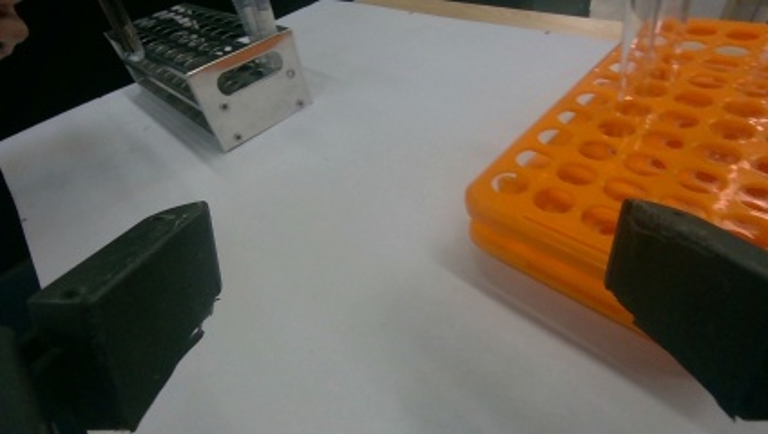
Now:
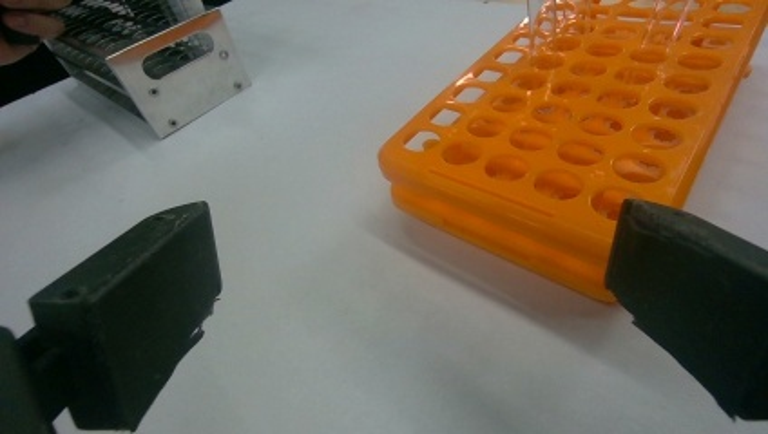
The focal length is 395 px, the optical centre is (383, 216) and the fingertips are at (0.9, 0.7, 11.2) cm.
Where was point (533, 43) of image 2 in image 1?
[616, 86]
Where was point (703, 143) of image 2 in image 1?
out of view
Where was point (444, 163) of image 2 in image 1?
[537, 209]
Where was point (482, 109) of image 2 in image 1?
[570, 154]
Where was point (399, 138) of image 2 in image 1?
[486, 176]
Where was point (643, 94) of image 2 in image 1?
[745, 151]
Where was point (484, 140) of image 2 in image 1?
[576, 188]
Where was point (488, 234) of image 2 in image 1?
[577, 283]
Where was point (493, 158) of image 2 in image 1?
[589, 208]
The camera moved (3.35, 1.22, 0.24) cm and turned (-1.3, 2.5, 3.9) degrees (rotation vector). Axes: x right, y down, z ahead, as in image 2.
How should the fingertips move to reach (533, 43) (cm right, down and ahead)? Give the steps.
Same point in image 1: (616, 86)
Lens distortion: small
With the camera's turn undone = (616, 86) rotated by (1.3, -2.5, -3.9) degrees = (586, 64)
Shift in x = 586 - 533 = 53 px
Pixels from centre = 586 - 383 = 203 px
Depth = (focal length * move right - pixels from centre * move ahead) / shift = (395 * 3.35 - 203 * 0.24) / 53 = (1323.25 - 48.72) / 53 = 1274.53 / 53 = 24.0 cm
Right of the camera = (x - centre x) * depth / focal length = (533 - 383) * 24.0 / 395 = 9.1 cm
Down from the camera = (y - centre y) * depth / focal length = (43 - 216) * 24.0 / 395 = -10.5 cm
Offset = (right, down, depth) - fingertips = (9.1, -10.5, 24.0) - (0.9, 0.7, 11.2) = (8.2, -11.2, 12.8) cm
Between the fingers? no
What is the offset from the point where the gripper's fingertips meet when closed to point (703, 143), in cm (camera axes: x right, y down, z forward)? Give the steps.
Same point in image 1: out of view, so can't triangulate
Depth by eye ~ 15.8 cm
Right of the camera ~ 13.0 cm
Down from the camera ~ -3.0 cm
Offset = (right, down, depth) - fingertips = (13.0, -3.0, 15.8) - (0.9, 0.7, 11.2) = (12.1, -3.7, 4.6) cm
Between the fingers? no
